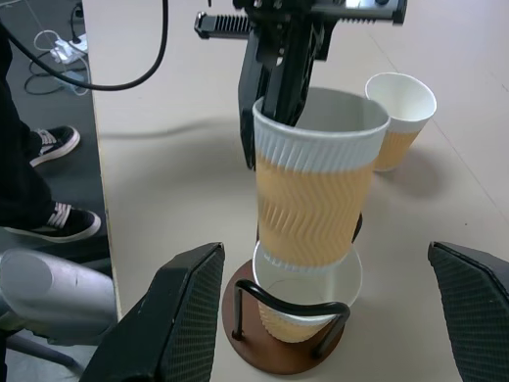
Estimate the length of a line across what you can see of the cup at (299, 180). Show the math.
Physical span ≈ 5.7 cm
Edge pixels: (257, 182), (370, 178)
Span in the image = √((370 − 257)² + (182 − 178)²) = 113 px
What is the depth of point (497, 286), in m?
0.074
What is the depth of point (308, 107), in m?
0.220
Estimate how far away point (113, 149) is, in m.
0.407
